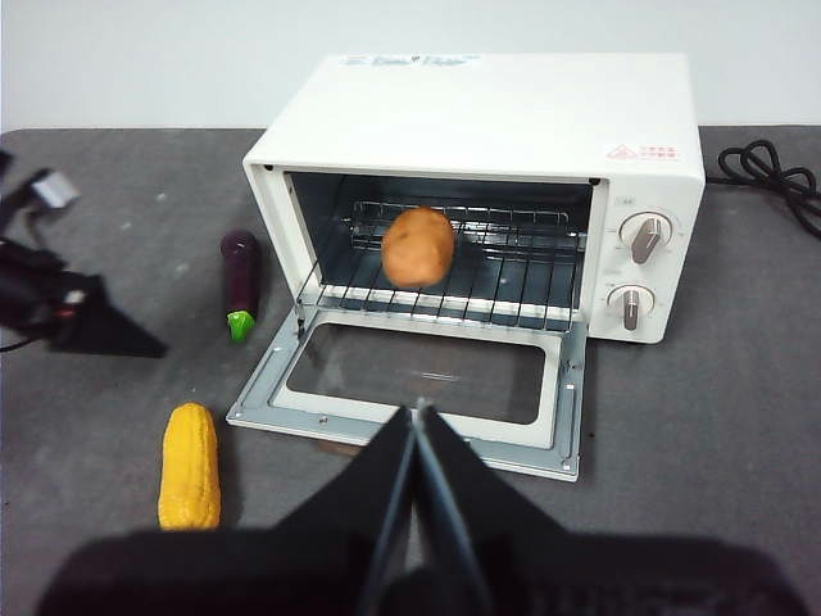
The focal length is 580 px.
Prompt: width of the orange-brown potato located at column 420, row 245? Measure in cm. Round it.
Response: approx. 7 centimetres

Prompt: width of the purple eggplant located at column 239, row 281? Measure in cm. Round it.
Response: approx. 4 centimetres

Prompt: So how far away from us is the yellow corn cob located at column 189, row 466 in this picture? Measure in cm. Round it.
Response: approx. 47 centimetres

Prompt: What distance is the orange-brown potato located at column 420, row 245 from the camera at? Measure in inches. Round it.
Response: approx. 19 inches

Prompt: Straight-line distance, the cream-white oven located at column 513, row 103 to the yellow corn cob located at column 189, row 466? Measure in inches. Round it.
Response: approx. 16 inches

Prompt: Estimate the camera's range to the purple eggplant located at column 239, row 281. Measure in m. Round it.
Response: approx. 0.64 metres

